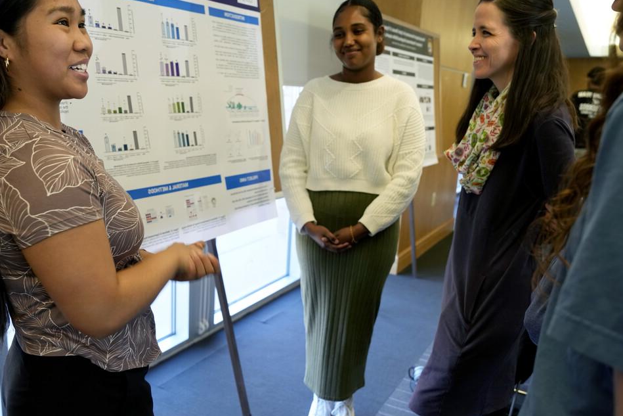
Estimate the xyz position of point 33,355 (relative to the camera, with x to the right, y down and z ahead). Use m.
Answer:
(-0.52, 0.27, 0.87)

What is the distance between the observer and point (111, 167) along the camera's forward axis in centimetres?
139

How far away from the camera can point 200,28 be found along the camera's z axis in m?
1.62

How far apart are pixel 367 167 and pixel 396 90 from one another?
32 cm

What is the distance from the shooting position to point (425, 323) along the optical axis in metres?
3.00

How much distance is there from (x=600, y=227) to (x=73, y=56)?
0.89 meters

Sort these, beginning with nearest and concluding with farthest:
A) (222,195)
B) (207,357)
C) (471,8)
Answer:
(222,195) → (207,357) → (471,8)

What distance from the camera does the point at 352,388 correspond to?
1.87m

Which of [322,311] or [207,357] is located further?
[207,357]

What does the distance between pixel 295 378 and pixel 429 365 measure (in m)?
1.14

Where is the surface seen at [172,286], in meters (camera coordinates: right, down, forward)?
(-0.75, 0.43, 2.56)

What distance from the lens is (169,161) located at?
155cm

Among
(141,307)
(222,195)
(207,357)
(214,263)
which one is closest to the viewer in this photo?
(141,307)

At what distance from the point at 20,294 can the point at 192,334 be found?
75.1 inches

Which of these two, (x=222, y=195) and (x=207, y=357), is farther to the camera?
(x=207, y=357)

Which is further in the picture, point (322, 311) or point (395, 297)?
point (395, 297)

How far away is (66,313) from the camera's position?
77 centimetres

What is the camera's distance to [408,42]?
3.32 meters

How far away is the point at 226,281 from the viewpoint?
3.06 m

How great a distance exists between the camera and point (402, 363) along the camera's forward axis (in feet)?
8.30

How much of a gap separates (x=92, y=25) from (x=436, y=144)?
3117 millimetres

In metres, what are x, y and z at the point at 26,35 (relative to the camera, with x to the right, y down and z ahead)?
(-0.49, -0.30, 0.82)

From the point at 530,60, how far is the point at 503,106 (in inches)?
5.2
